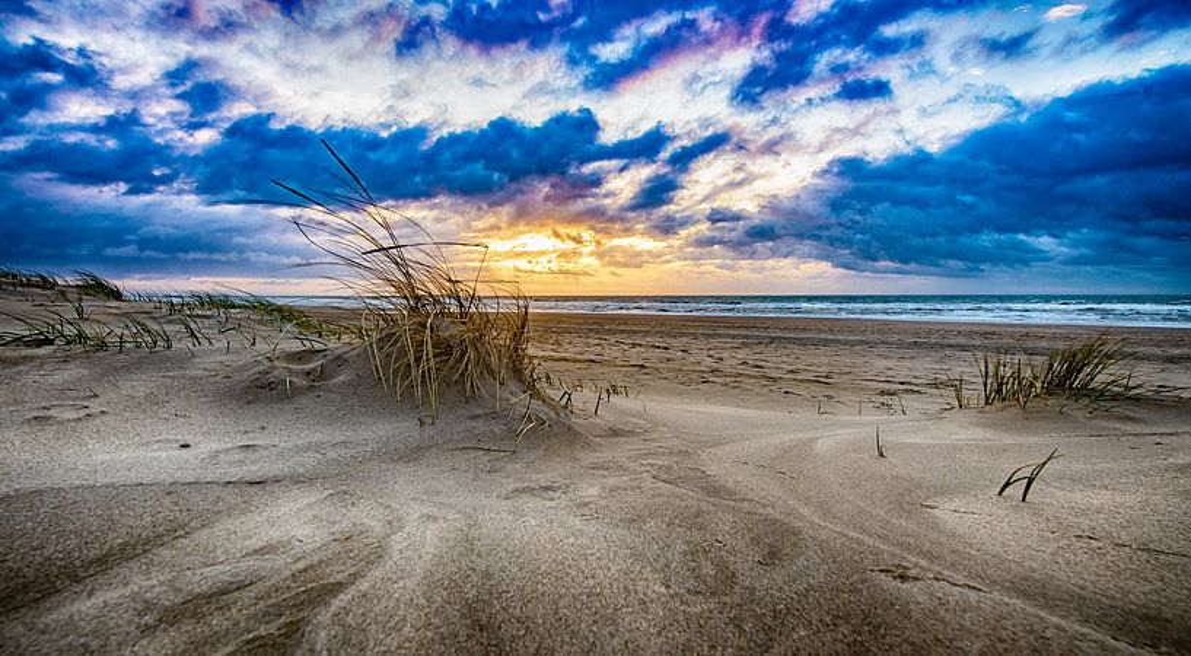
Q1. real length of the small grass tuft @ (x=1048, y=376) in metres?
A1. 0.95 meters.

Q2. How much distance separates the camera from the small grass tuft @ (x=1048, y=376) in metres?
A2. 3.01 meters.

